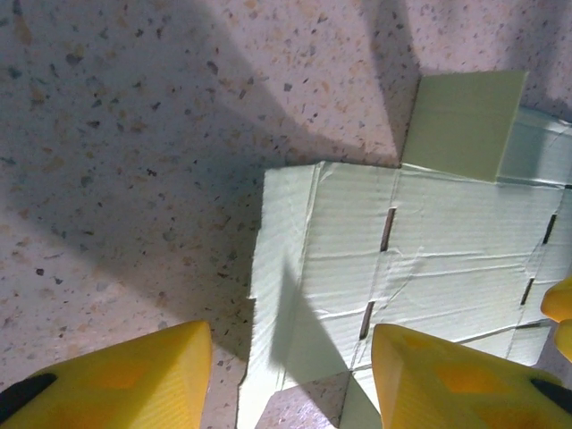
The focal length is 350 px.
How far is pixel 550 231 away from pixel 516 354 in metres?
0.096

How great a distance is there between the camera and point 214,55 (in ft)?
0.335

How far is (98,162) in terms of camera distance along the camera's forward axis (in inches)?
3.78

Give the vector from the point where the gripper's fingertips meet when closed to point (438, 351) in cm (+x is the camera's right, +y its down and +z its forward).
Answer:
(3.1, -0.6, -2.1)

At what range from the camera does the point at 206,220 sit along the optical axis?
11.5 cm

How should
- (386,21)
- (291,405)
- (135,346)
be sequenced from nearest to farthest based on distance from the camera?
1. (135,346)
2. (386,21)
3. (291,405)

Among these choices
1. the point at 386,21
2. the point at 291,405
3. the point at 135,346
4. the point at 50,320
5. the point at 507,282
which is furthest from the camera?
the point at 507,282

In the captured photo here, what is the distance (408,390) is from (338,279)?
0.085m

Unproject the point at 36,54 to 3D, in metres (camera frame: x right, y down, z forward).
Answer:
(-0.061, -0.039, 0.083)

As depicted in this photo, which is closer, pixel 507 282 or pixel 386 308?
pixel 386 308

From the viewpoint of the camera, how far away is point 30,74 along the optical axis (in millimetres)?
84

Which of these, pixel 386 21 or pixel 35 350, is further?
pixel 386 21

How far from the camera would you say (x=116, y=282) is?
0.107 metres

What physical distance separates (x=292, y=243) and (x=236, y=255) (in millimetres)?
21

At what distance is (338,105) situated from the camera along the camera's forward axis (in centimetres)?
12.7

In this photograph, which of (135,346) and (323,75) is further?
(323,75)

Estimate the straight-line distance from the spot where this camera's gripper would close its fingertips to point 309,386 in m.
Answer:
0.083

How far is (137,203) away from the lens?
0.340ft

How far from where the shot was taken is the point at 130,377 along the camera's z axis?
69 millimetres

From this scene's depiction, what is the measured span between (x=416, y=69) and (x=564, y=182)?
0.154 metres

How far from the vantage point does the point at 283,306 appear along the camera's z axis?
0.129 metres

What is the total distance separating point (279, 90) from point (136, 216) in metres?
0.061

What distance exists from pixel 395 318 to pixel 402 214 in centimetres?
5.6

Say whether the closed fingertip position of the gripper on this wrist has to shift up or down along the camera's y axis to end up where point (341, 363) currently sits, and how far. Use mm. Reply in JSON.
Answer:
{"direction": "down", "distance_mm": 38}

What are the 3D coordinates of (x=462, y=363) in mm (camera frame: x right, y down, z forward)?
(35, 30, 68)

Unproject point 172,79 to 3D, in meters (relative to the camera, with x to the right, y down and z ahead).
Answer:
(-0.032, -0.039, 0.099)

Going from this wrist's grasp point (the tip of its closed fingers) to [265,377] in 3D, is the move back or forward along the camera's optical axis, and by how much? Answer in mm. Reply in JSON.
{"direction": "forward", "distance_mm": 36}
